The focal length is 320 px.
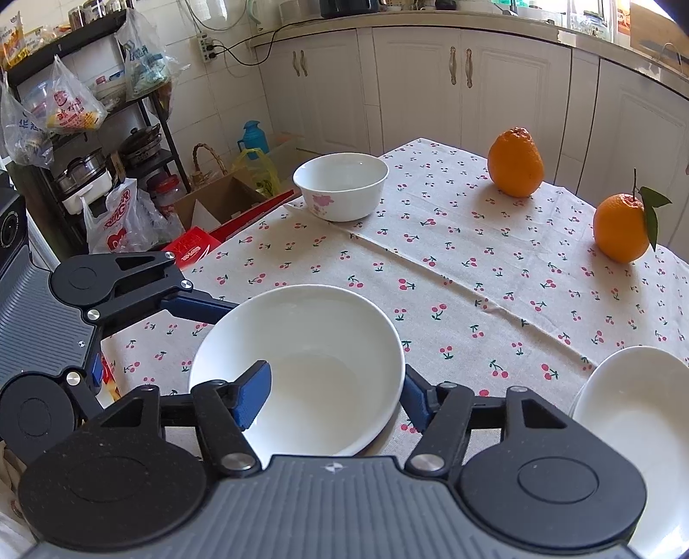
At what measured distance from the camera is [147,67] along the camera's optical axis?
809mm

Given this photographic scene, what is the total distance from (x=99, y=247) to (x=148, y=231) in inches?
9.03

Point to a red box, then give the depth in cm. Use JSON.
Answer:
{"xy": [193, 247], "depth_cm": 63.4}

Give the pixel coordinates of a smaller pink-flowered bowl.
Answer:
(340,185)

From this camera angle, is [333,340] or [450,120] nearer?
[333,340]

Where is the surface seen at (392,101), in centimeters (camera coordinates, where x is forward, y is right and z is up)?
(110.8, 23.7, 78.1)

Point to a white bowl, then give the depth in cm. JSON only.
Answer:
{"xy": [301, 344], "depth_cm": 17.6}

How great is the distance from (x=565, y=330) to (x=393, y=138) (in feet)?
4.03

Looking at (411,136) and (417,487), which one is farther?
(411,136)

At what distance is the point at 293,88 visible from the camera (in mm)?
1438

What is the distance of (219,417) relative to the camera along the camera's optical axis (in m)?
0.07

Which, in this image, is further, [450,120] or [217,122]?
[217,122]

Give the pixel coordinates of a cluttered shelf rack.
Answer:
[86, 142]

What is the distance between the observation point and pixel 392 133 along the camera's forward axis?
4.020 feet

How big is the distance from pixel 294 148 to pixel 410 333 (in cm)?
169.4

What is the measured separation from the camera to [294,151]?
1696 mm

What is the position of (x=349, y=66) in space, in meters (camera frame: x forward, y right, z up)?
(1.121, 0.066, 0.983)

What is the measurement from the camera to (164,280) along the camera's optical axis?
17.6 cm

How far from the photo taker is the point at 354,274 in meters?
0.31

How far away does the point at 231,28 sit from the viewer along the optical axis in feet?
4.01

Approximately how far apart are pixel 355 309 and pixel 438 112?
3.743 feet
